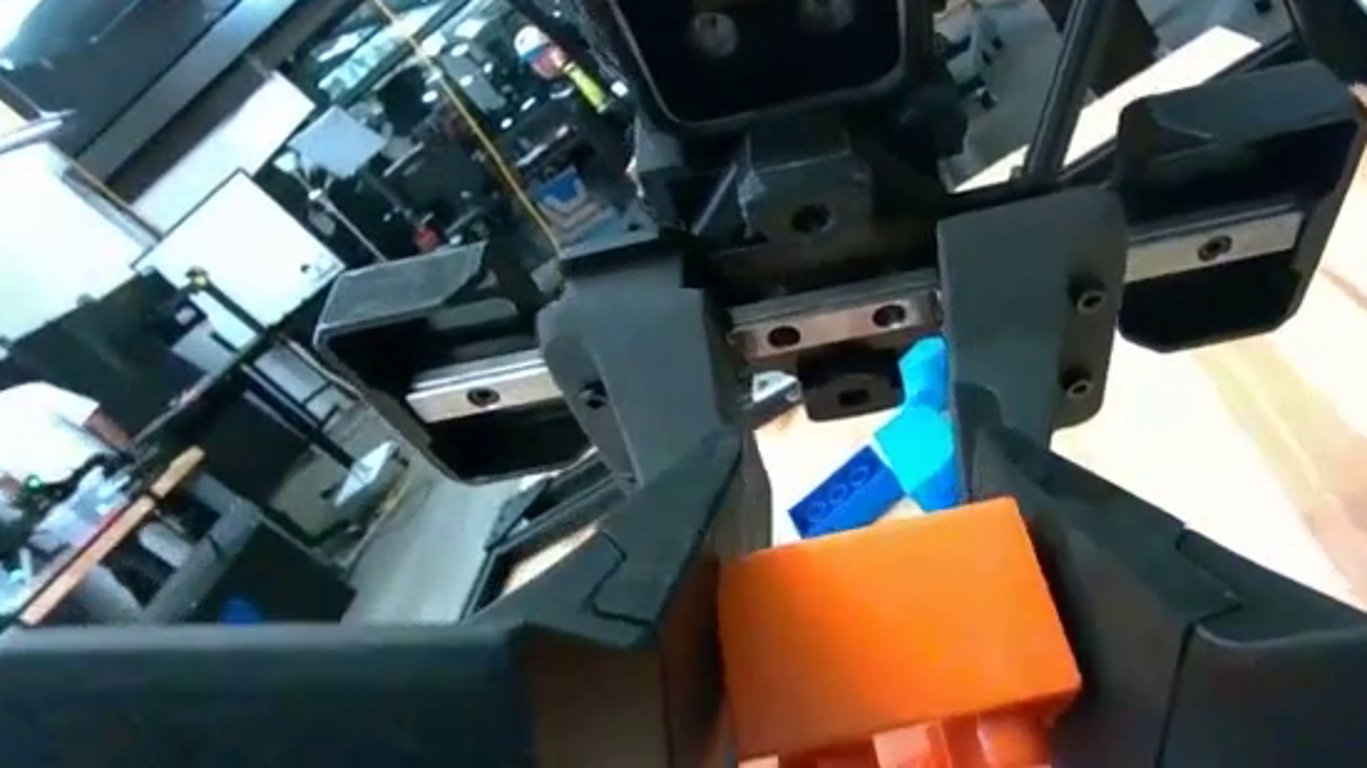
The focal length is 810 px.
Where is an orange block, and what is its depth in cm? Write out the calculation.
Position in the image: (891, 630)
Endpoints: (725, 674), (1052, 609)
Span in the image = sqrt((1052 - 725)^2 + (674 - 609)^2) = 333 px
Physical span ≈ 3.2 cm
Depth = focal length * physical span / span in the image = 810 * 3.2 / 333 = 7.8 cm
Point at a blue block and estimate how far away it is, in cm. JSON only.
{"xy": [853, 498], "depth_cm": 45.0}
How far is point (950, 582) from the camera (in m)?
0.08
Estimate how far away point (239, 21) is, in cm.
407.4
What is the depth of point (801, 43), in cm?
13.6
